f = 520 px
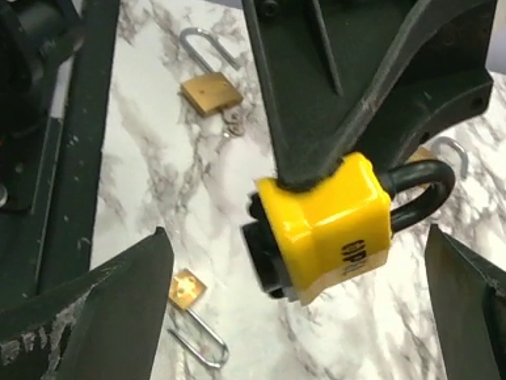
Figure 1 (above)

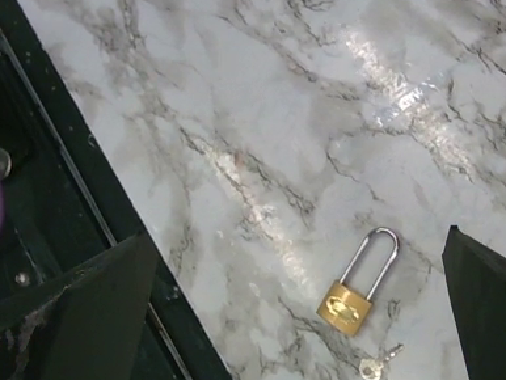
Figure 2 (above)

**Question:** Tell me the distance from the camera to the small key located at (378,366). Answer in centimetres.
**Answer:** 33.1

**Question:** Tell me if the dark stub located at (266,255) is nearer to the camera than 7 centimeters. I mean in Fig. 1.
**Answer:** nope

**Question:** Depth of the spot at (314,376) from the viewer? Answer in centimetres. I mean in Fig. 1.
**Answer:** 44.3

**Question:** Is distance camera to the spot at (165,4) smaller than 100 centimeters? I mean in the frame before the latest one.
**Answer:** yep

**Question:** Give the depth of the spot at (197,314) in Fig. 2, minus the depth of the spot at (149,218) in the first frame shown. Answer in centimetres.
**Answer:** -9.9

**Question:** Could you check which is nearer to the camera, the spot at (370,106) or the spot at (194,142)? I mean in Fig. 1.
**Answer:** spot at (370,106)

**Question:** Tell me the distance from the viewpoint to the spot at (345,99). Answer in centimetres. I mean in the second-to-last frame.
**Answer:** 15.6

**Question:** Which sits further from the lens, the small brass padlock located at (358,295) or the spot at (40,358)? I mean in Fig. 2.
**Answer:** small brass padlock located at (358,295)

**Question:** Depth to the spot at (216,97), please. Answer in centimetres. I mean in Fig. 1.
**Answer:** 58.0

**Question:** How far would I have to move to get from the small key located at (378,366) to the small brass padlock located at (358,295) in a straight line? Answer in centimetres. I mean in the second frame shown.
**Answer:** 4.8

